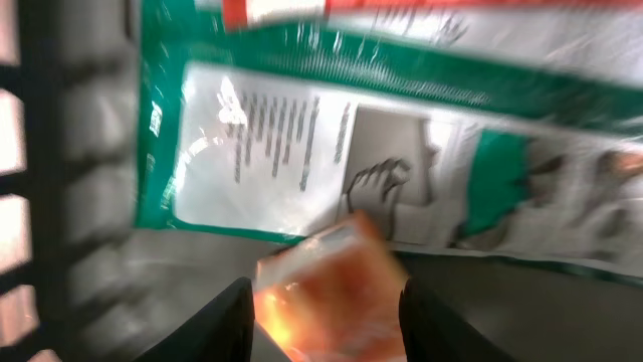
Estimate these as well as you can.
At what distance from the camera does the surface at (x=197, y=300) appear?
A: 247 mm
B: 410 mm
C: 149 mm
D: 90 mm
C
dist the surface at (x=197, y=300) to the surface at (x=370, y=120)?
A: 111 mm
B: 69 mm
A
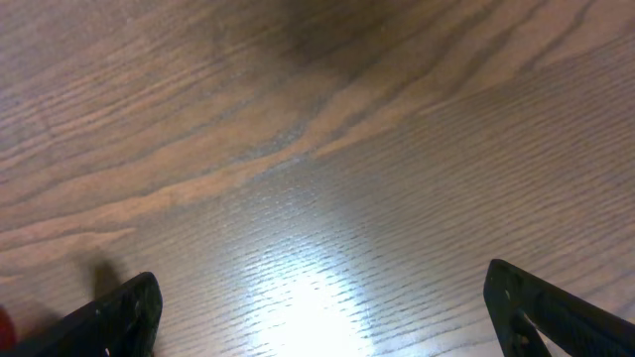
At what distance from the camera does the surface at (x=503, y=111) appear?
A: 101 mm
B: 206 mm
B
dist the surface at (x=303, y=256) to the surface at (x=52, y=90)?
A: 104 mm
B: 211 mm
C: 431 mm
D: 879 mm
B
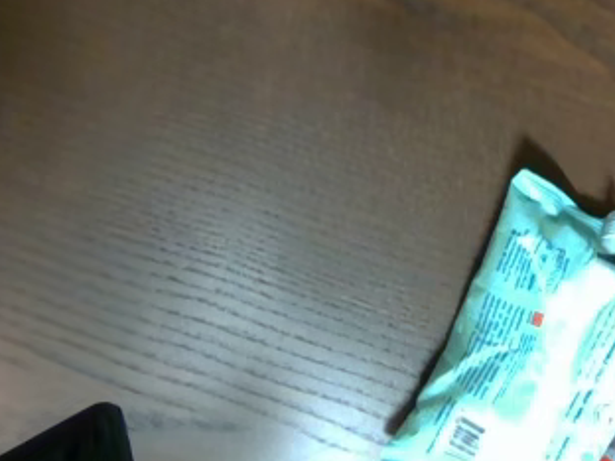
At what distance from the camera does the surface at (x=442, y=286) appear?
A: 520 mm
B: 63 mm
C: 257 mm
D: 127 mm
C
dist the surface at (x=231, y=292) to the surface at (x=476, y=2)?
A: 32 mm
B: 149 mm
C: 69 mm
D: 323 mm
B
